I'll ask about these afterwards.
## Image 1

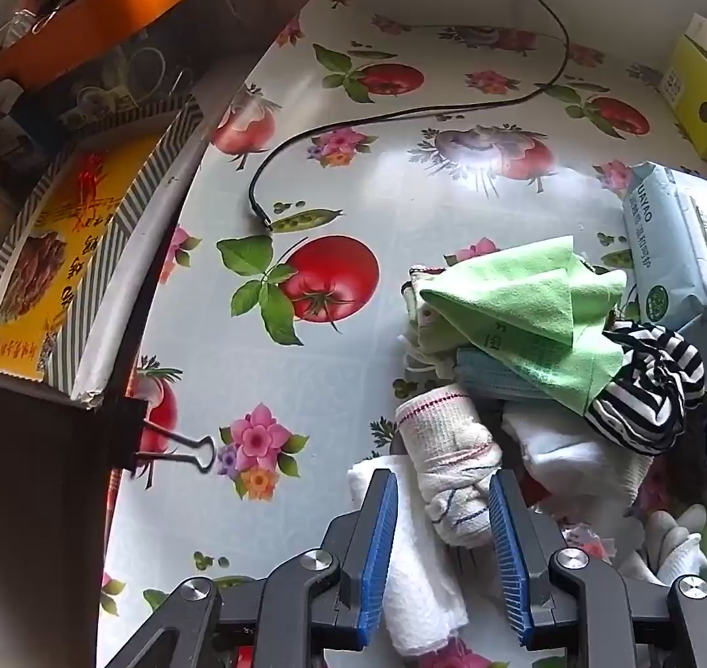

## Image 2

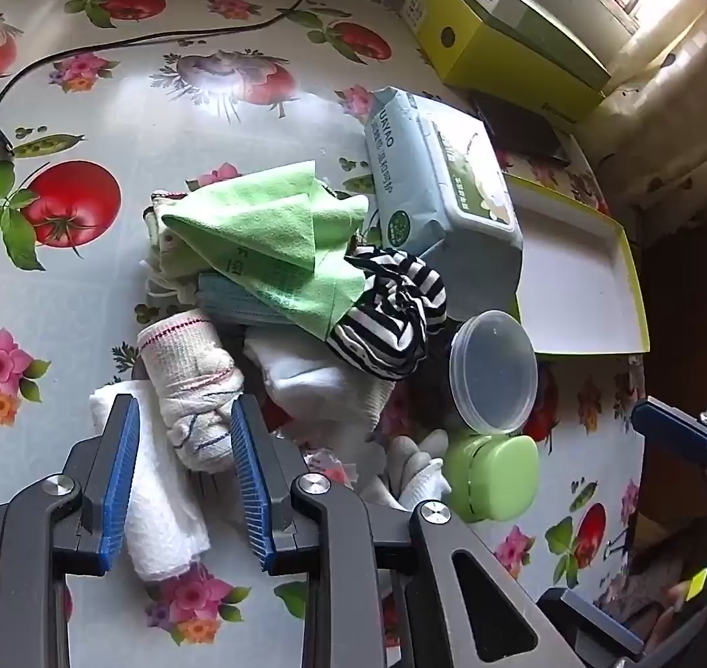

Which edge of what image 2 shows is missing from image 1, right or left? Right
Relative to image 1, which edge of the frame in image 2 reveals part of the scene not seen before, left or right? Right
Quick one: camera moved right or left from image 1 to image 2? Right
